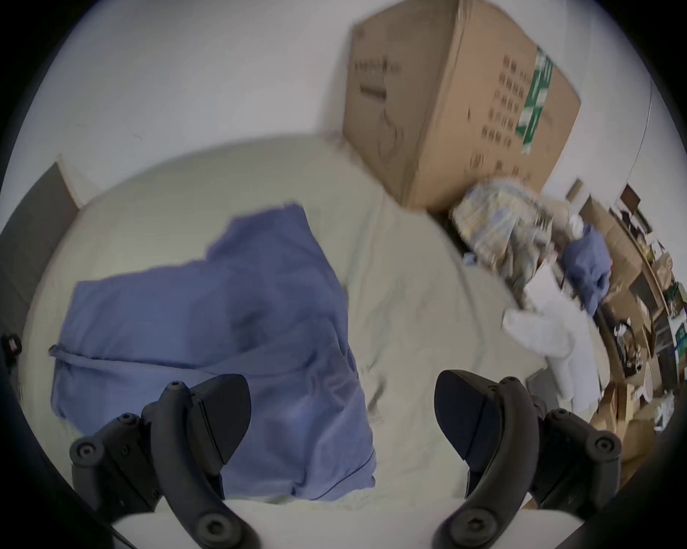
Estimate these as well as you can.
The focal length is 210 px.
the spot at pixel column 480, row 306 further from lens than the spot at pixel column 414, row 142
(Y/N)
N
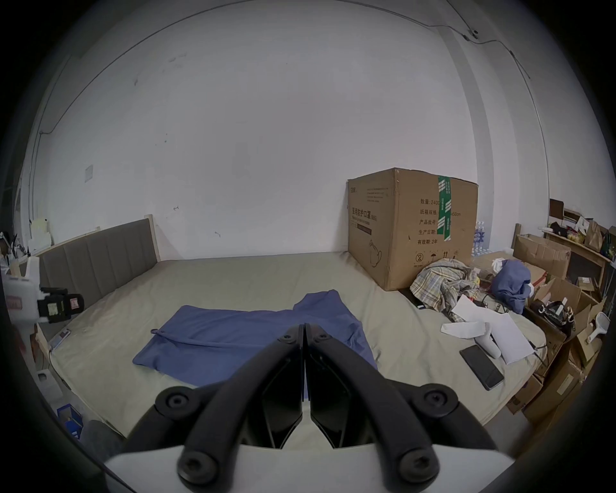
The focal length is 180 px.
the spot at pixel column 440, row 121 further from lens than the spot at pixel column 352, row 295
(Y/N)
Y
